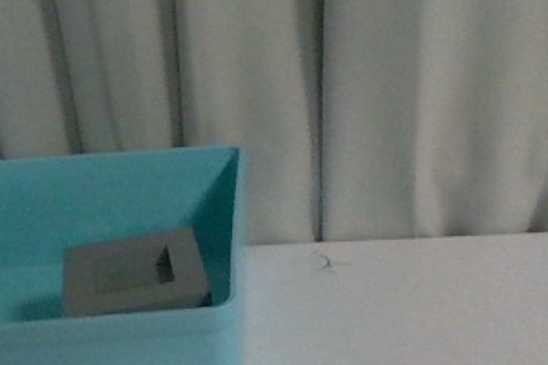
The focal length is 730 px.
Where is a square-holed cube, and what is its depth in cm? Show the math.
Position in the image: (137, 273)
Endpoints: (65, 277), (202, 266)
Span in the image = √((202 - 65)² + (277 - 266)²) = 137 px
Actual span ≈ 9.0 cm
Distance = focal length · actual span / span in the image = 730 · 9.0 / 137 = 48.0 cm
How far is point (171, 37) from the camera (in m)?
0.56
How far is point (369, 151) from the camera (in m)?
0.60
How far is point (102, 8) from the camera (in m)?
0.53
